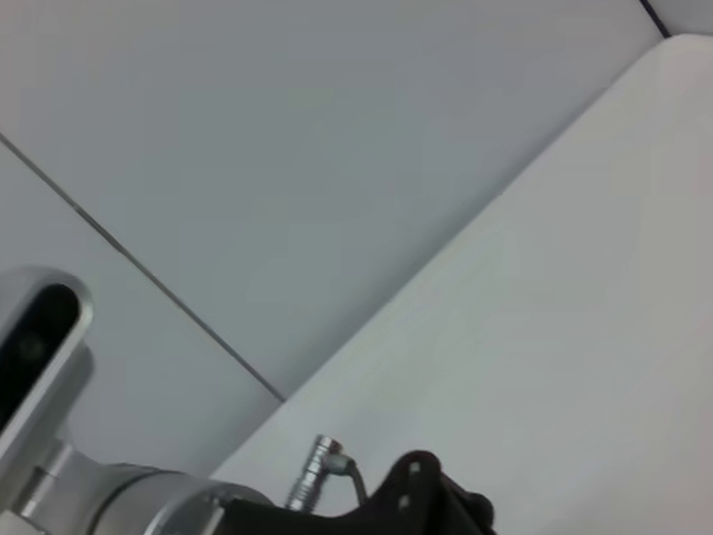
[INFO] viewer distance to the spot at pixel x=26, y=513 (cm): 34.5
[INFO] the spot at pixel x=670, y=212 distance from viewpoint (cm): 62.0
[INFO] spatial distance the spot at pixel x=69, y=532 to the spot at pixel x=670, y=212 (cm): 41.8
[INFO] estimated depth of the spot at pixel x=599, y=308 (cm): 60.0
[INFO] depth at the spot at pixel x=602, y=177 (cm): 69.8
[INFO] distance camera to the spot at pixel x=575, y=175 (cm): 72.2
